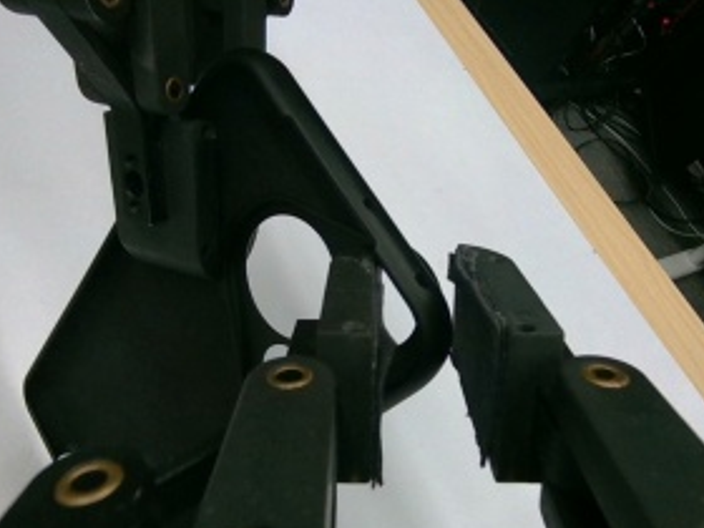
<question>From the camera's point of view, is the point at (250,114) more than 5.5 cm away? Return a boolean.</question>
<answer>True</answer>
